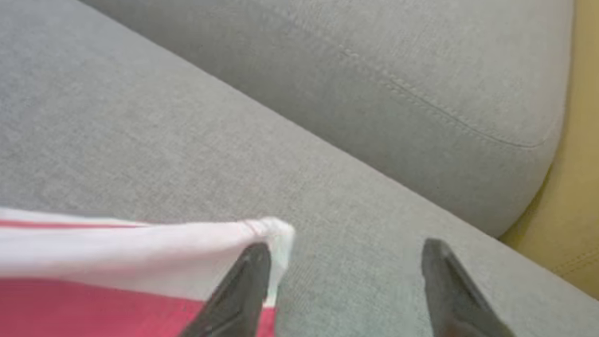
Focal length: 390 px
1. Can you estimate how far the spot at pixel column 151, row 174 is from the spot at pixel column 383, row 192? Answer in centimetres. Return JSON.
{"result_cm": 11.5}
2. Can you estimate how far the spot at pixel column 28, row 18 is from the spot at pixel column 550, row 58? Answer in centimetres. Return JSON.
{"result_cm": 43.9}
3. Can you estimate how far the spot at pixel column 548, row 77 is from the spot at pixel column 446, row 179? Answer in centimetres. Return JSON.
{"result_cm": 15.7}
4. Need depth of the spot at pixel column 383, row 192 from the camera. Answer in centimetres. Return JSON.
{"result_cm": 21.2}
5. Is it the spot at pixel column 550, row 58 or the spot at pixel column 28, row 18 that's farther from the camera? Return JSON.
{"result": "spot at pixel column 550, row 58"}
